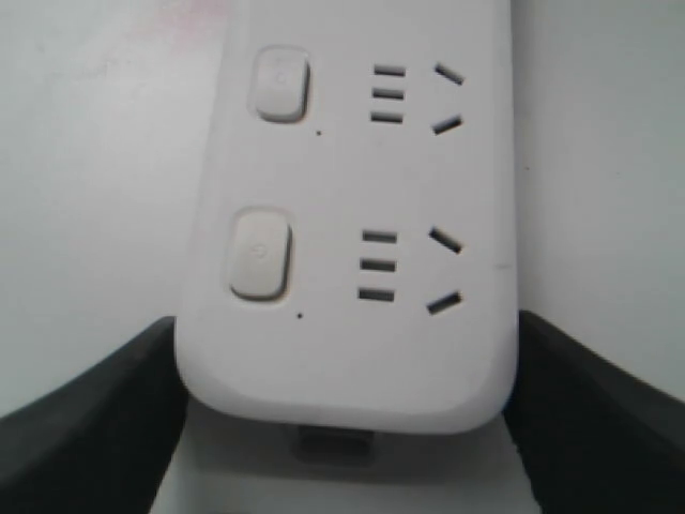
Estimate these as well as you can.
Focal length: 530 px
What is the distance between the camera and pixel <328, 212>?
Maybe 104 millimetres.
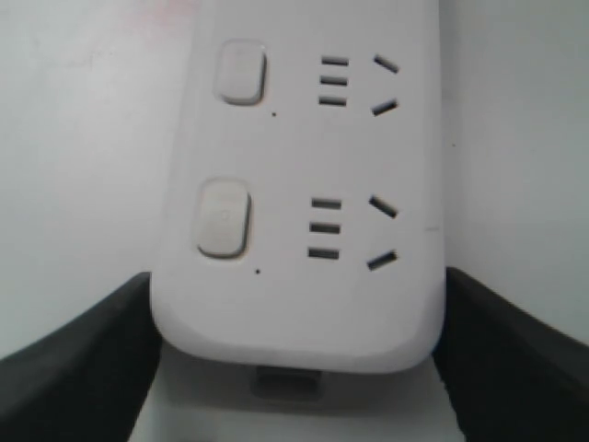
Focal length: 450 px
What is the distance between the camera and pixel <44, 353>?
Maybe 75 millimetres.
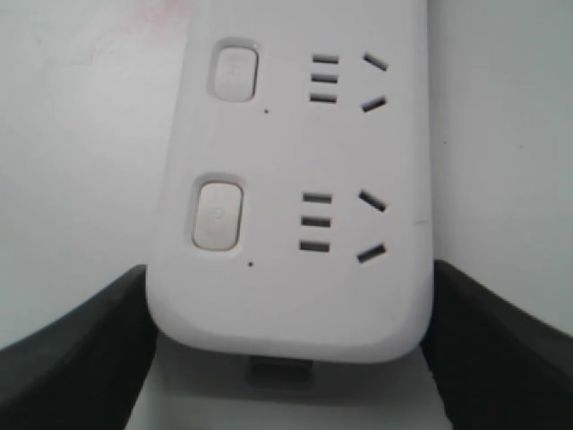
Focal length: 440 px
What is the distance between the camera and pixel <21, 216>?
Maybe 136 millimetres.
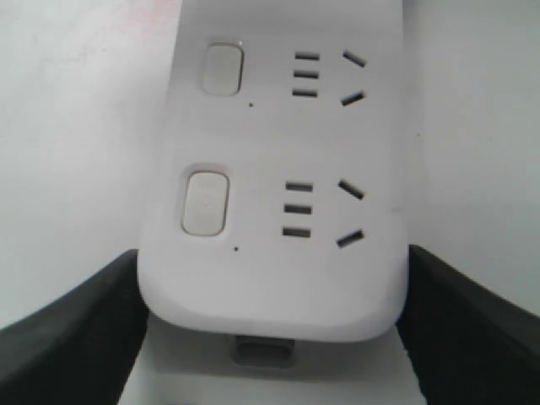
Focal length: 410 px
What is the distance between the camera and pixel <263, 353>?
Maybe 119 millimetres.
